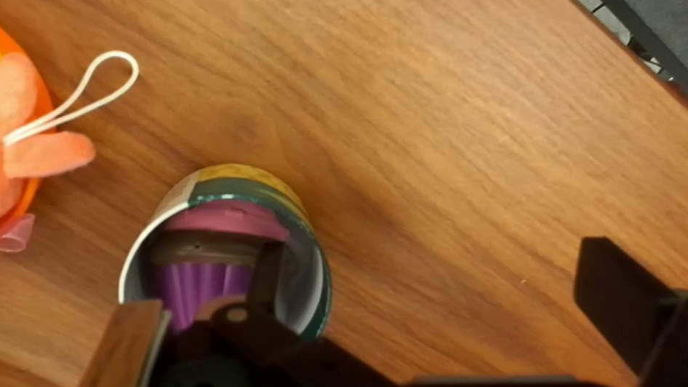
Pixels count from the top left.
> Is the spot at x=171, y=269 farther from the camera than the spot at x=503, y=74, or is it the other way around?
The spot at x=503, y=74
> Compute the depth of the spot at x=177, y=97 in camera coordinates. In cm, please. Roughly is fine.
Approximately 21 centimetres
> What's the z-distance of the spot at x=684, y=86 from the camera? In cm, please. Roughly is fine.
Approximately 30 centimetres
